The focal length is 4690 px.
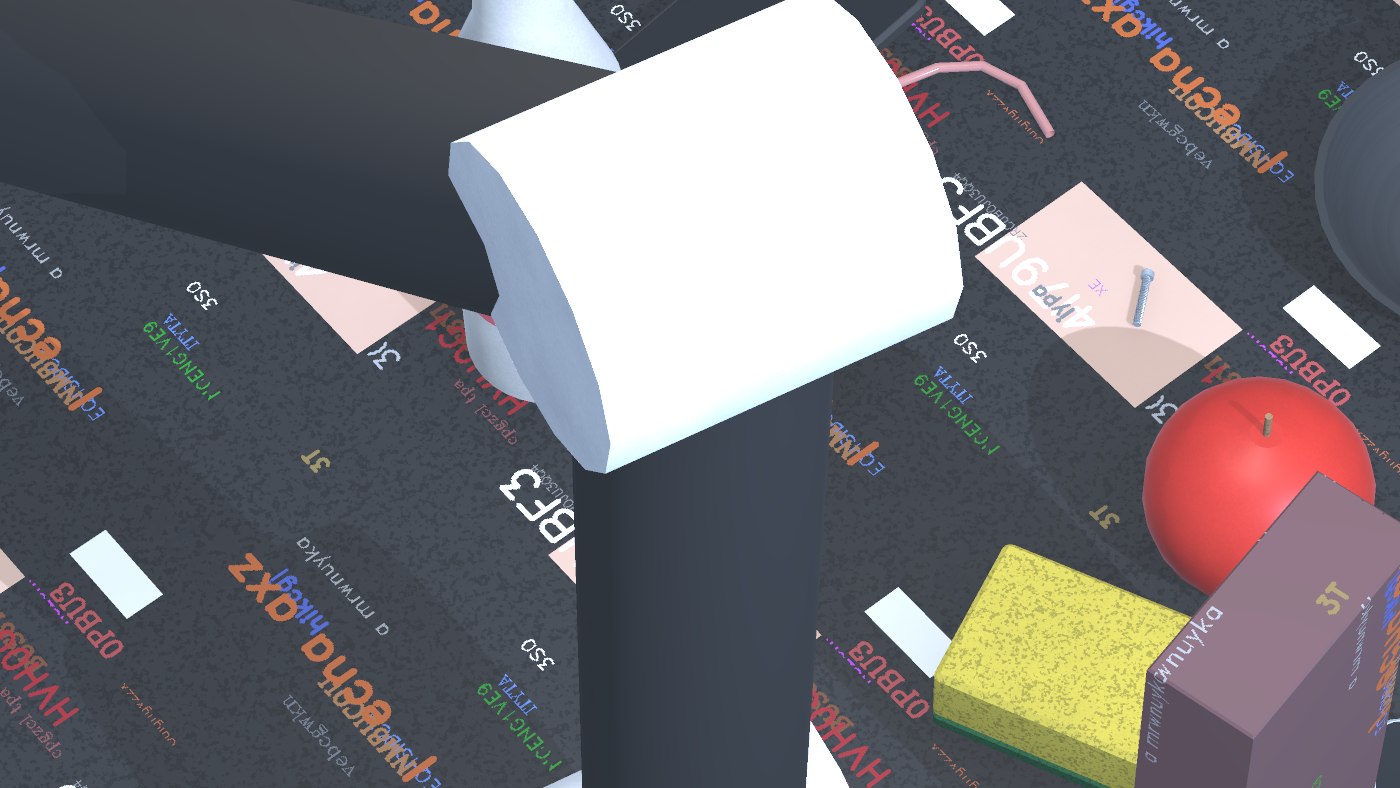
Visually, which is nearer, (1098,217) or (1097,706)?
(1097,706)

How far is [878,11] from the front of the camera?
1.686 metres

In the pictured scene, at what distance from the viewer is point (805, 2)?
1041mm

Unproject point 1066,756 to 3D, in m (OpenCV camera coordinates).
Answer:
(0.118, 0.116, 1.507)

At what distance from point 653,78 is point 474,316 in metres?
0.561

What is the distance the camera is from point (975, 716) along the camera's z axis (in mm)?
1514

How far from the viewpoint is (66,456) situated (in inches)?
62.96

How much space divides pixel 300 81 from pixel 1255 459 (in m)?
0.500

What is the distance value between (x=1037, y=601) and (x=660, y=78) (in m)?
0.525

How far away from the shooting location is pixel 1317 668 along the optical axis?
1.336 meters

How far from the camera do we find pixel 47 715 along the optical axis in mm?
1543

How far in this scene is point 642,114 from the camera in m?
1.017

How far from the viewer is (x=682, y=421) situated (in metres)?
1.028

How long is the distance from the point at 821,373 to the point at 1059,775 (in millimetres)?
499

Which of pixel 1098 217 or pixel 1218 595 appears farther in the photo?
pixel 1098 217

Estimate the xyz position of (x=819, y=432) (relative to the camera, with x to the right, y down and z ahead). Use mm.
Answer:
(28, 9, 1103)

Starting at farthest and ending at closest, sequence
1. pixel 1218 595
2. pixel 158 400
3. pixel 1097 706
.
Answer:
pixel 158 400 > pixel 1097 706 > pixel 1218 595
